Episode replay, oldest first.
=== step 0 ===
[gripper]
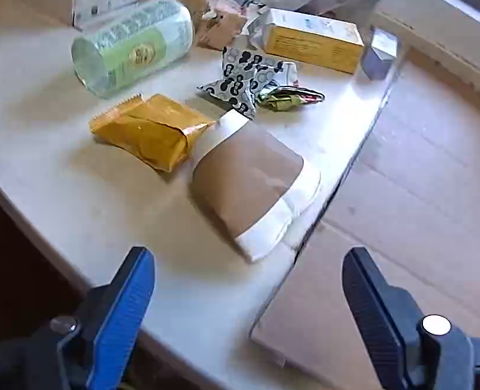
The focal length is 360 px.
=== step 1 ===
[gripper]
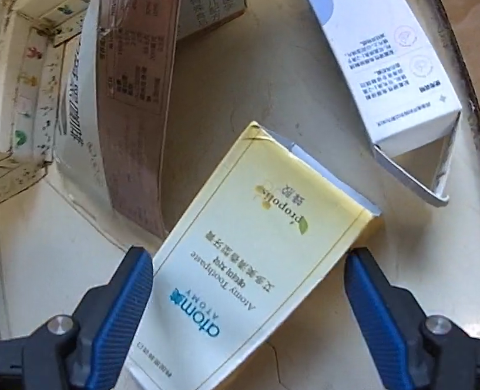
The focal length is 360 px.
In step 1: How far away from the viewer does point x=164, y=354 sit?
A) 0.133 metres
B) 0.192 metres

A

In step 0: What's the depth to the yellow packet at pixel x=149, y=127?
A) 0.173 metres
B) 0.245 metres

B

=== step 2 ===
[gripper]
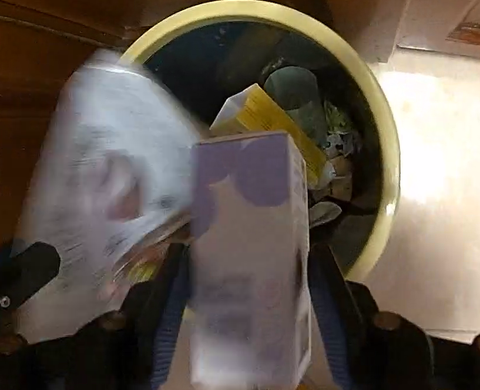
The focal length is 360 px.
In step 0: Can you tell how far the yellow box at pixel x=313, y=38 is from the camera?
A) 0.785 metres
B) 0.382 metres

B

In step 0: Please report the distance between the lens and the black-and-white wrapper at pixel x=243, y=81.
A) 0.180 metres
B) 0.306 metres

B

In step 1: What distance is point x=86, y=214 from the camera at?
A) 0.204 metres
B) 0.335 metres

A

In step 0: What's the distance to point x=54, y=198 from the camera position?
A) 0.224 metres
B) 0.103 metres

A

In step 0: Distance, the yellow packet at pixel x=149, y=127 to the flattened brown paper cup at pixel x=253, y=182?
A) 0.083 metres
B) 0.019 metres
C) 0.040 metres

A

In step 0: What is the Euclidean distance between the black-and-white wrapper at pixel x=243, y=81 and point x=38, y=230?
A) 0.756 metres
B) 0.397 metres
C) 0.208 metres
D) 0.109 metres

C

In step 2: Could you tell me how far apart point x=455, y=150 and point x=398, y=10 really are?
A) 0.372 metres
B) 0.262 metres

B

